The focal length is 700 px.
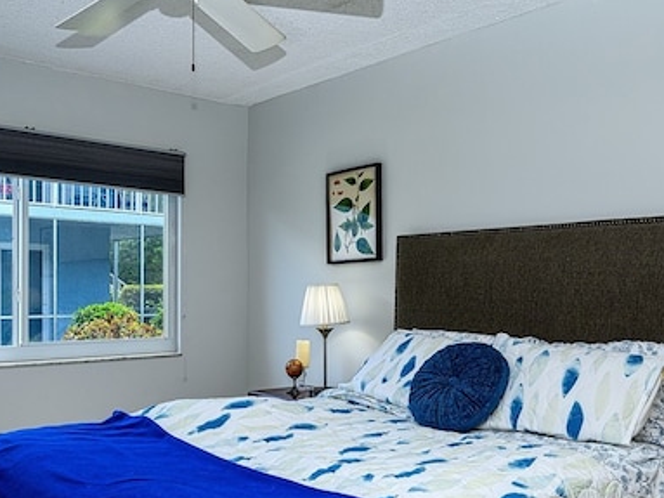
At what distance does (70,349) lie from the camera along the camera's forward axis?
4.35 meters

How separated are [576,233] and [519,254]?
0.95 ft

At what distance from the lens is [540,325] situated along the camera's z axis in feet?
10.3

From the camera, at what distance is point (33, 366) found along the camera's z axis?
13.5ft

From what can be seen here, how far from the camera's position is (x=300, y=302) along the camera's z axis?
4642 millimetres

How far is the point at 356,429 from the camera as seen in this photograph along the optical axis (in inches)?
106

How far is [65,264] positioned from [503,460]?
3.17 metres

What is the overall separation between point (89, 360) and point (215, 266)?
1082 millimetres

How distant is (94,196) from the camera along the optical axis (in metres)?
4.50

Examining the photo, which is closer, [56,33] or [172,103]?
[56,33]

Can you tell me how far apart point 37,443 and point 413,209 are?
2292mm

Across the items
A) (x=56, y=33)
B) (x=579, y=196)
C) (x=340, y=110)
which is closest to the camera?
(x=579, y=196)

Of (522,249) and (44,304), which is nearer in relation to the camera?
(522,249)

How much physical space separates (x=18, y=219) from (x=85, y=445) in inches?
89.1

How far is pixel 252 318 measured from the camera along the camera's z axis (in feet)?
16.6

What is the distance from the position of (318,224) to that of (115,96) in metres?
1.53

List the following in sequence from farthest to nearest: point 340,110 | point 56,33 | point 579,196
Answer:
1. point 340,110
2. point 56,33
3. point 579,196

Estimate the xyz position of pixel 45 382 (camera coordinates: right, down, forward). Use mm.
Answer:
(-1718, 803, 4167)

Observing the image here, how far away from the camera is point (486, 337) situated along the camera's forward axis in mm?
3181

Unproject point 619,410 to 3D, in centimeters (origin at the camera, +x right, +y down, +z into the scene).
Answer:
(101, 57, 244)

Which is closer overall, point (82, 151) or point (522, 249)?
point (522, 249)

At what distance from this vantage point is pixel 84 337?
4.44 metres

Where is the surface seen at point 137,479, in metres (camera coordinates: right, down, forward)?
(-0.54, 0.64, 1.91)
